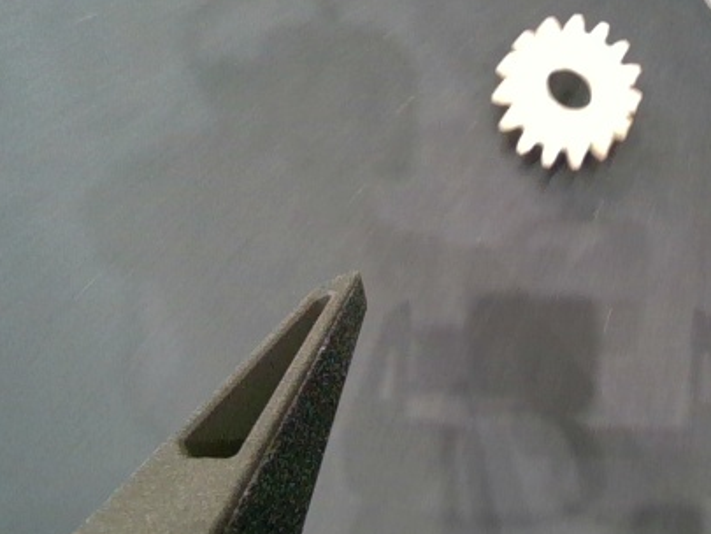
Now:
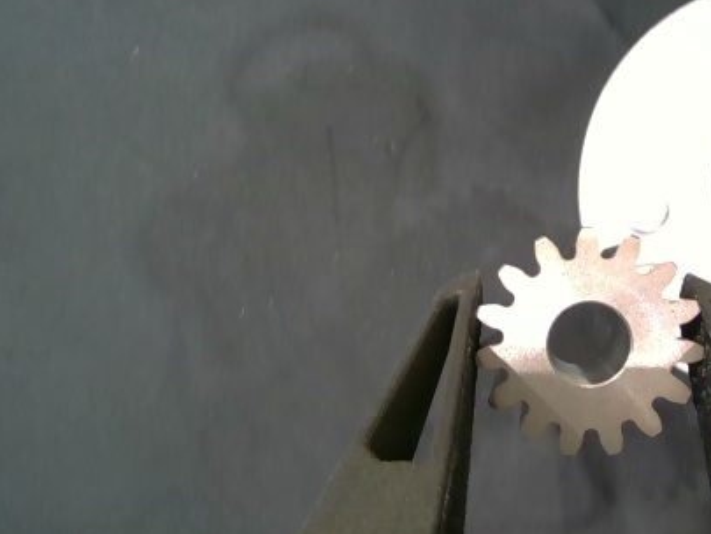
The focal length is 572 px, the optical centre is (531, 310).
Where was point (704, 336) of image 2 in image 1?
on the gripper
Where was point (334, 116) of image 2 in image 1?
out of view
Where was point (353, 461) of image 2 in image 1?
on the gripper
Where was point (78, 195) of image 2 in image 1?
out of view
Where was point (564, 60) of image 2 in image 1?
out of view
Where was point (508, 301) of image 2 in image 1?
out of view
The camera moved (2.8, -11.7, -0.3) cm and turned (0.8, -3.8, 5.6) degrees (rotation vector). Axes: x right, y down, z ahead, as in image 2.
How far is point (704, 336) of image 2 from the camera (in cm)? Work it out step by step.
In image 1: it moves with the camera, so can't triangulate
Estimated depth ≈ 10.5 cm
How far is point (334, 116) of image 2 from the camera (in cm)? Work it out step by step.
In image 1: out of view, so can't triangulate
Estimated depth ≈ 19.7 cm
